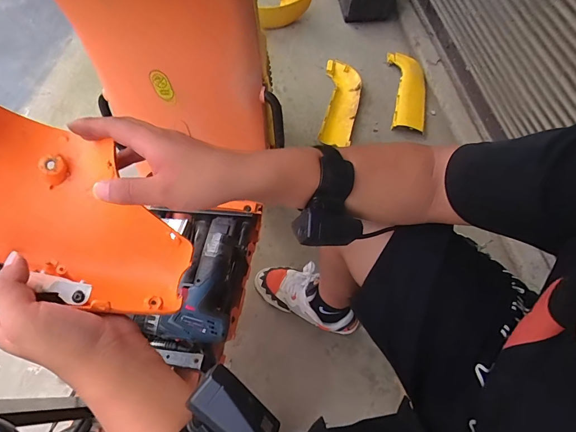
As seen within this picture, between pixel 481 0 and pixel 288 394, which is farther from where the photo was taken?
pixel 481 0

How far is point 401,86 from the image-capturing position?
50.61 inches

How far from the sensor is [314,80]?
136.2 cm

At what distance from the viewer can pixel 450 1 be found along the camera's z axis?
1.52 metres

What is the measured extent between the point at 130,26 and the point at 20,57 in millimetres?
1210

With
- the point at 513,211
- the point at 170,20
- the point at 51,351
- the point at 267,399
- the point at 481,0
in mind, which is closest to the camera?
the point at 51,351

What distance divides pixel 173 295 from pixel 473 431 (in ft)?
1.20

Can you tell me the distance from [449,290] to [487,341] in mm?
73

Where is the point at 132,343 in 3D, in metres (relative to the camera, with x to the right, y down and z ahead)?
(-0.126, 0.104, 0.282)

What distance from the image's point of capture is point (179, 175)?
0.29 m

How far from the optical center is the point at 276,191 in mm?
337

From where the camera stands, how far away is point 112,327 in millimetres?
280

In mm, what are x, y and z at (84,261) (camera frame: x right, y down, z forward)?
(-208, 46, 355)

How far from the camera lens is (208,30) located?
507mm

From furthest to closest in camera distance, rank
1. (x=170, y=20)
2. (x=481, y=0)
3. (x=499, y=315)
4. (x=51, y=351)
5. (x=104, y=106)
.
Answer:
1. (x=481, y=0)
2. (x=104, y=106)
3. (x=170, y=20)
4. (x=499, y=315)
5. (x=51, y=351)

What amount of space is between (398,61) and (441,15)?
1.076 feet

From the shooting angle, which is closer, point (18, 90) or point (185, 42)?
point (185, 42)

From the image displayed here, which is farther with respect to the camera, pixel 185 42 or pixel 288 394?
pixel 288 394

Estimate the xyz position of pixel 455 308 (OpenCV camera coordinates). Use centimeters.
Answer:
(21.8, 12.1, 45.5)

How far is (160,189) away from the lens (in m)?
0.29

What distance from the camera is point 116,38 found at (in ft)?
1.74

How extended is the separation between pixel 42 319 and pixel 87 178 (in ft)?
0.54

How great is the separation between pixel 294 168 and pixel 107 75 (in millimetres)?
450
